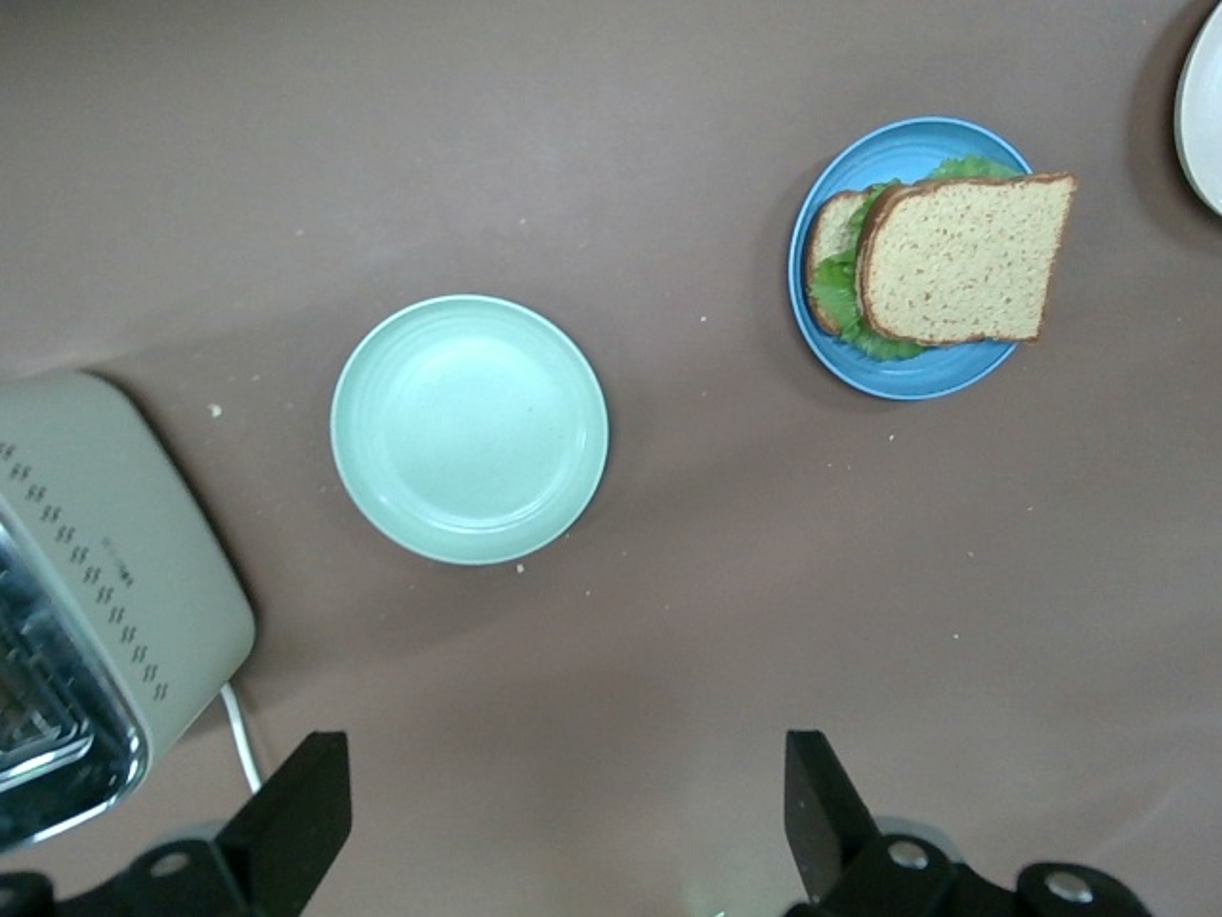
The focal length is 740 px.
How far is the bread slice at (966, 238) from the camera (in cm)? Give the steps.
Actual size ≈ 10.6 cm
Edge pixels: (964, 181), (971, 339)
Size in the image = √((971 − 964)² + (339 − 181)²) = 158 px
Distance from the camera = focal length × actual size ÷ size in the image = 740 × 10.6 ÷ 158 = 49.6 cm
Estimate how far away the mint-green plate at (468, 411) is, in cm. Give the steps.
Actual size ≈ 19.9 cm
Edge pixels: (331, 428), (608, 428)
Size in the image = 608 − 331 = 277 px
Distance from the camera = focal length × actual size ÷ size in the image = 740 × 19.9 ÷ 277 = 53.2 cm
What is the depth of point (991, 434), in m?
0.595
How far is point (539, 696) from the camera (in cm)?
61.8
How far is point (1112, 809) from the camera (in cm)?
69.7
